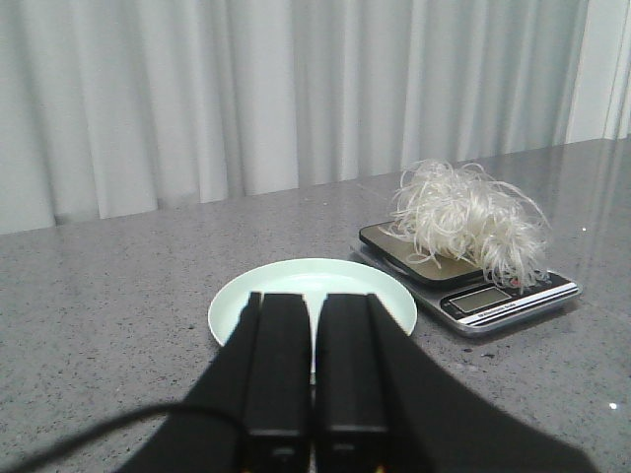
If you measured straight from pixel (239, 207) to pixel (515, 158) with a ruler, what would you get? (in m) Format: JSON
=> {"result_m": 0.590}
If you measured straight from pixel (239, 117) to pixel (326, 235) with a ruler, what would you get? (in m) Format: JSON
=> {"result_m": 0.277}
If you measured straight from pixel (202, 117) to pixel (39, 193) with a ruler, what would you get? (in m) Format: JSON
=> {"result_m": 0.246}
Let me know the depth of pixel (202, 117). (in m) Format: JSON
=> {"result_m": 0.723}
I need the depth offset of pixel (239, 117) relative to pixel (326, 235), please. (in m) Format: JSON
=> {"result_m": 0.152}
